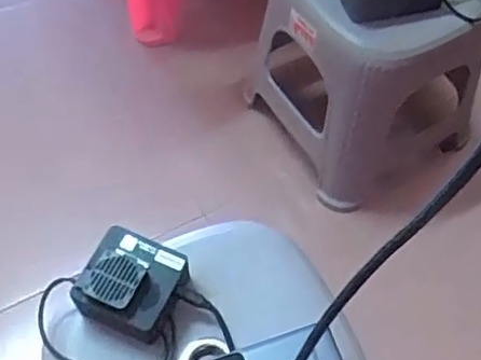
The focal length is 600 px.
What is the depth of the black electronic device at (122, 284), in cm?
52.7
